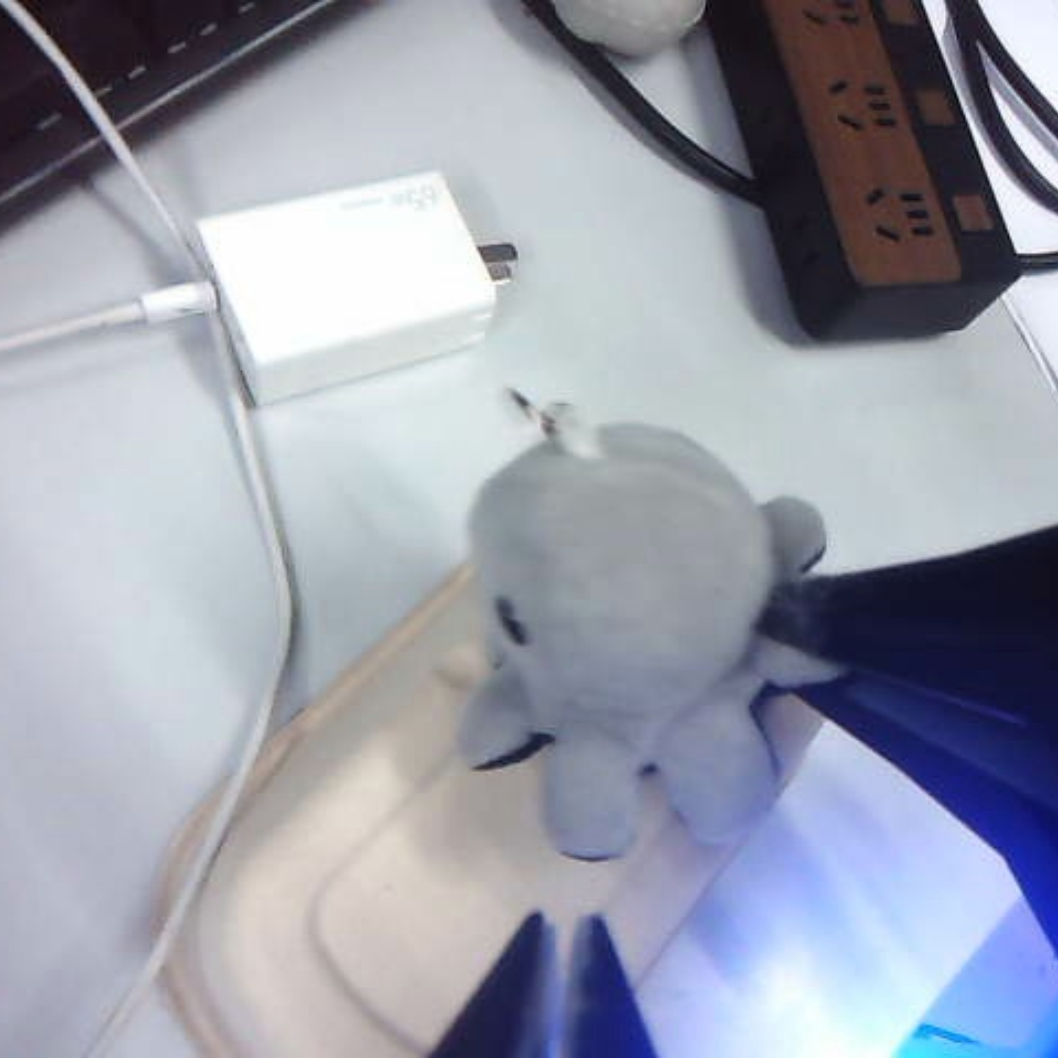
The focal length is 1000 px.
At full length, the white charger measures close to 2.7 inches.
Of the tray and the octopus, the more distant from the viewpoint is the tray.
Side to side, the width of the white charger is about 1.9 inches.
The camera sees the power strip at a depth of 12.9 inches.
